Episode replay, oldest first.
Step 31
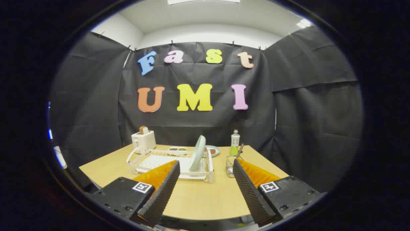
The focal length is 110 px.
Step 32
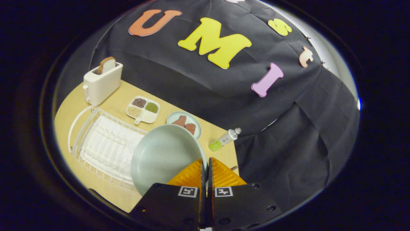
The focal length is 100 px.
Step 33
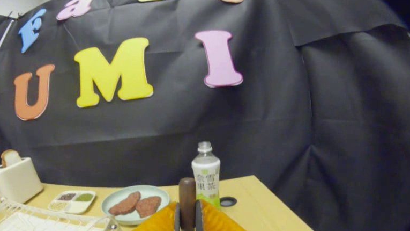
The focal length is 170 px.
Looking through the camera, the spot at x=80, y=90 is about 59.1 centimetres away.
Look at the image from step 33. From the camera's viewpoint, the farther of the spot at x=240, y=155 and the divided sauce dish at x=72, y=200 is the spot at x=240, y=155.
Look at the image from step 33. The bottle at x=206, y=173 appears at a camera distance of 31.7 centimetres.
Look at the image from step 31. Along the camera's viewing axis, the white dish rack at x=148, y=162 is 51.6 centimetres out.
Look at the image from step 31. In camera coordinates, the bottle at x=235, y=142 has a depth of 68.2 centimetres.
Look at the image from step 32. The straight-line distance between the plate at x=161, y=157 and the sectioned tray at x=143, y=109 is 39.4 centimetres.
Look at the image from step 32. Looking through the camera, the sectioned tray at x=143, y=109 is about 47.2 centimetres away.
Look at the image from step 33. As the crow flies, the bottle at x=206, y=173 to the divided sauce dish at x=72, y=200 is 50.8 centimetres.
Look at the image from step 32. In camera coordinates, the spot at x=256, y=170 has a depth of 79.6 centimetres.
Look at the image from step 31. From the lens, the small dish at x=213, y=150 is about 76.9 centimetres away.
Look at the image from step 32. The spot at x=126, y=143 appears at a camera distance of 30.6 centimetres.
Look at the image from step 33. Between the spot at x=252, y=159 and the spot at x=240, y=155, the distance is 5.9 centimetres.
